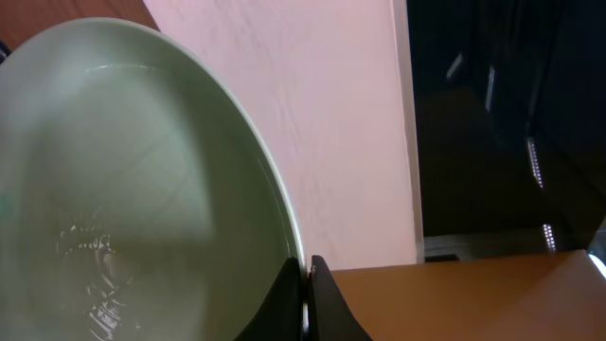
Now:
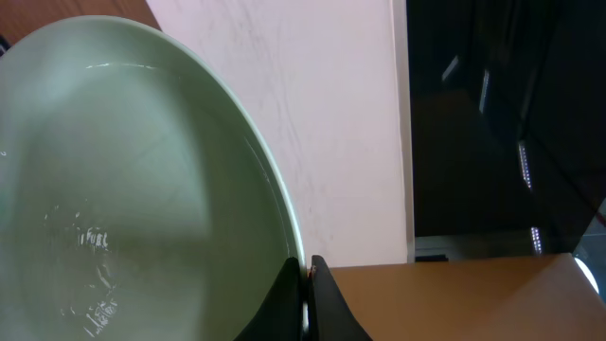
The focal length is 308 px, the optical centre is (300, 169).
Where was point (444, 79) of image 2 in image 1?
[449, 76]
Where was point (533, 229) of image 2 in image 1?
[545, 226]
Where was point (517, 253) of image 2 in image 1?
[530, 251]
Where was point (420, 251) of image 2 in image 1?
[430, 251]
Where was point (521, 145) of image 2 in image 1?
[530, 141]
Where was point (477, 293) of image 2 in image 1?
[489, 292]
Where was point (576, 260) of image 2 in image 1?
[590, 256]
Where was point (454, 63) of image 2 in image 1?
[458, 61]
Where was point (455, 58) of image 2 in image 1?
[460, 55]
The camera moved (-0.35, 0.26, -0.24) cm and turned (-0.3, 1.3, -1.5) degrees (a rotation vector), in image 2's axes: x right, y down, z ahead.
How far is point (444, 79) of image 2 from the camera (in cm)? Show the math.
In image 1: (449, 76)
Lens distortion: small
Without the rotation = (449, 76) rotated by (0.3, -1.3, 1.5) degrees = (443, 79)
Parallax in x = 443 - 444 = -1 px, too small to triangulate
Estimated depth ≈ 53.5 cm
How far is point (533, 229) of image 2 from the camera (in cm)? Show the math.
In image 1: (545, 226)
Lens distortion: small
Without the rotation = (545, 226) rotated by (0.3, -1.3, 1.5) degrees = (532, 230)
Parallax in x = 532 - 533 = -1 px, too small to triangulate
Estimated depth ≈ 83.5 cm
